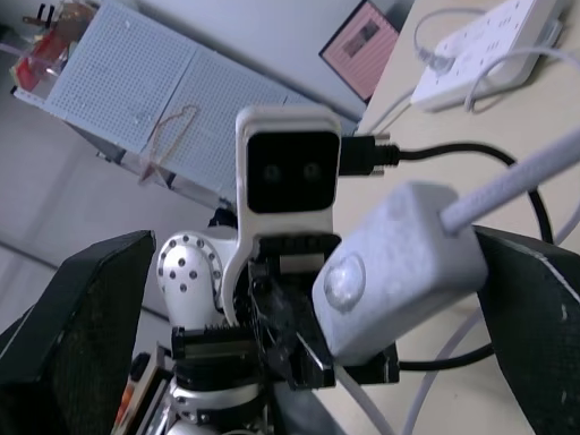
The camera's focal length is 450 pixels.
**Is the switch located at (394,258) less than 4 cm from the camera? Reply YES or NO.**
NO.

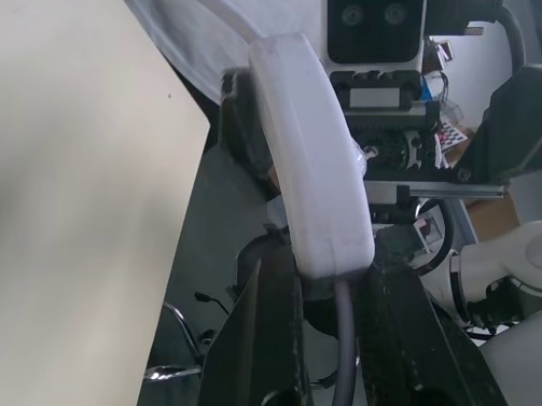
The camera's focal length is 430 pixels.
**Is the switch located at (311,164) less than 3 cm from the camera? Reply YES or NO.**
NO.

